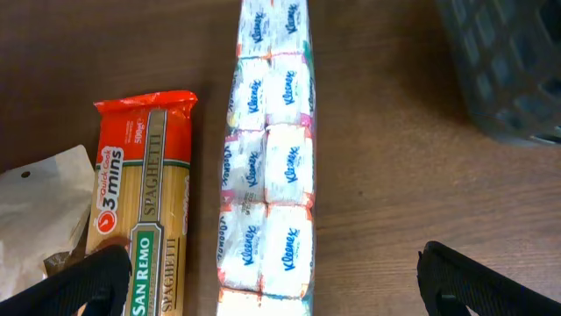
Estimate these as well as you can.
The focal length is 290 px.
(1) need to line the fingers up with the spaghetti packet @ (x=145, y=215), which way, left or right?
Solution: Left.
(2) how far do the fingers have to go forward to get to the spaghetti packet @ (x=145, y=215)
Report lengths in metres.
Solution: 0.113 meters.
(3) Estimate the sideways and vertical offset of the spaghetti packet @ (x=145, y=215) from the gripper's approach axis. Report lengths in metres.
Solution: 0.109 meters to the left / 0.069 meters down.
